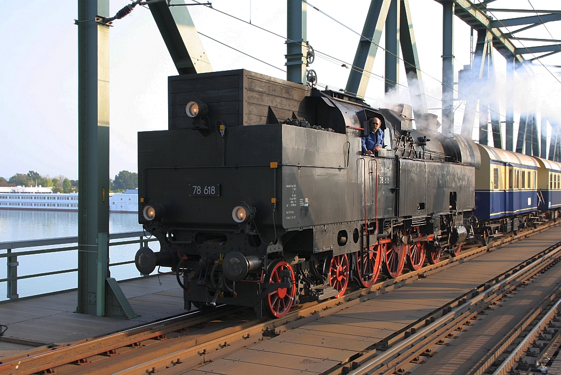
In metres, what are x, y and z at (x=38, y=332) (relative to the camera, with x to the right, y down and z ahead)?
(-3.04, 1.82, 6.20)

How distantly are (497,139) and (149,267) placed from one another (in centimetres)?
4003

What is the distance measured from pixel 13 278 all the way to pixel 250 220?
3899mm

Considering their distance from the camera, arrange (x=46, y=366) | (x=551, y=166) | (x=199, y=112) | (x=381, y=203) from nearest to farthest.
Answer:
(x=46, y=366) → (x=199, y=112) → (x=381, y=203) → (x=551, y=166)

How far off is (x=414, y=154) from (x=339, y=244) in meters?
3.83

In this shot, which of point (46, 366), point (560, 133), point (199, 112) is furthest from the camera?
point (560, 133)

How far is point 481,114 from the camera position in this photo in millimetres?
33031

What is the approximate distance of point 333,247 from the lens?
7.52 m

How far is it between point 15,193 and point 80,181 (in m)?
3.54

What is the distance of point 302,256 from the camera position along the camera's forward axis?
7.44 m

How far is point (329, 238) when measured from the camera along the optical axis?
291 inches

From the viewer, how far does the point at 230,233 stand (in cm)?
668

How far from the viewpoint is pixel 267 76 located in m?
7.17

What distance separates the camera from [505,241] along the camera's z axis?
17500mm

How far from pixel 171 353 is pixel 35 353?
4.59 feet

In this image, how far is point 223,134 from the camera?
21.8ft

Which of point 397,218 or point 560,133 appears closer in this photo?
point 397,218

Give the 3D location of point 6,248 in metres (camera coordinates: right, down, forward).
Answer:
(-4.06, 0.90, 7.32)

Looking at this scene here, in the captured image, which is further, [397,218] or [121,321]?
[397,218]

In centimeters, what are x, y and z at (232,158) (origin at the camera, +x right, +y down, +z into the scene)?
(-65, -39, 665)

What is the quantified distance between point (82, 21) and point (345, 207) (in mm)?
4826

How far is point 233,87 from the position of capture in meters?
6.77
